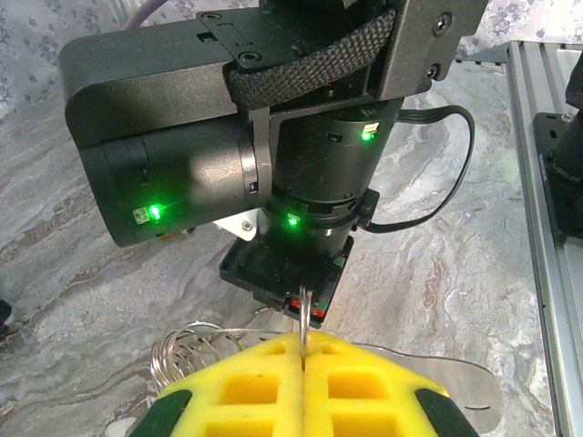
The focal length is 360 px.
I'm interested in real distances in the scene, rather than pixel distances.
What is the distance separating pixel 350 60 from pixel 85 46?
82 millimetres

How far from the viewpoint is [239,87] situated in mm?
109

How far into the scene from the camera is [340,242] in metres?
0.20

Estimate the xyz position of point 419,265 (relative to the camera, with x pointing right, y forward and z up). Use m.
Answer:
(0.113, 0.325, -0.042)

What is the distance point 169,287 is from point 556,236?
367mm

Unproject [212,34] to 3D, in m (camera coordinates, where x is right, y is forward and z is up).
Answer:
(-0.028, 0.120, 0.062)

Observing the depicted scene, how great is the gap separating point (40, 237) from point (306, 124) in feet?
1.22

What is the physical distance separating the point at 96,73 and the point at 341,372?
10.0 cm

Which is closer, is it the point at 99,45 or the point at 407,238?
the point at 99,45

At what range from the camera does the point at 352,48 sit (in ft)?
0.35

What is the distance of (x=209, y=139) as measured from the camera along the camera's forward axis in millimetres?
118

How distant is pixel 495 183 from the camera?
383 millimetres

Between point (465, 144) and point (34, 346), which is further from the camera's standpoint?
point (465, 144)

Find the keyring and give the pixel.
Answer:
(187,350)

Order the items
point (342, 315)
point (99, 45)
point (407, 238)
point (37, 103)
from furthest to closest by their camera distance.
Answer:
point (37, 103), point (407, 238), point (342, 315), point (99, 45)

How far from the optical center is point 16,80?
56.3 centimetres

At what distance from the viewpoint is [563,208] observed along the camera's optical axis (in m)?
0.35

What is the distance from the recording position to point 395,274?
1.055 feet
